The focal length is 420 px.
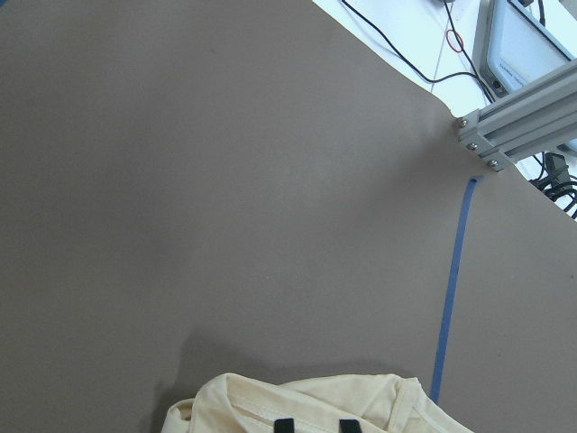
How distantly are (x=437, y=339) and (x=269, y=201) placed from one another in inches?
7.36

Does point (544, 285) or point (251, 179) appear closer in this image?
point (251, 179)

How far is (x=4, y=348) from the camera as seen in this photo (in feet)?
0.681

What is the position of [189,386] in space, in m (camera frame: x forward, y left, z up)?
(0.247, 0.058, -0.099)

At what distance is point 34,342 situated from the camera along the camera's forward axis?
8.45 inches

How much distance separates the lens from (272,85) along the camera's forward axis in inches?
13.27

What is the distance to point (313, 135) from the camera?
13.56 inches

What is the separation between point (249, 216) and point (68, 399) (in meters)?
0.151

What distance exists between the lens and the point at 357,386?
0.984ft

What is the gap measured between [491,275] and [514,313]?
45 mm

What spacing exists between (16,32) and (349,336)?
29.5cm

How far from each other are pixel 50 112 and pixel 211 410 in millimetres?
197

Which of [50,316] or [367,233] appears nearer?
[50,316]

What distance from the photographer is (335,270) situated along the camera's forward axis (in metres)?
0.320

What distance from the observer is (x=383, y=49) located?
1.931 feet

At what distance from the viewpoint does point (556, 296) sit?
1.506 feet

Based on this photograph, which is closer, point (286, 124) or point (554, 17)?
point (286, 124)

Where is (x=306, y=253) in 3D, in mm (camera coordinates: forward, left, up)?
(311, -13, -26)

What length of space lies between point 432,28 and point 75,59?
0.575m

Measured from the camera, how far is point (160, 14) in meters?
0.302

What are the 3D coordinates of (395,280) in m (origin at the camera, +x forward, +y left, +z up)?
(0.347, -0.088, -0.051)

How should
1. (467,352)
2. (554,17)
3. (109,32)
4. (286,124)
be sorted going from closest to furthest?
(109,32) < (286,124) < (467,352) < (554,17)

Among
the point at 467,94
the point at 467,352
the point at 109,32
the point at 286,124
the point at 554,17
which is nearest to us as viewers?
the point at 109,32
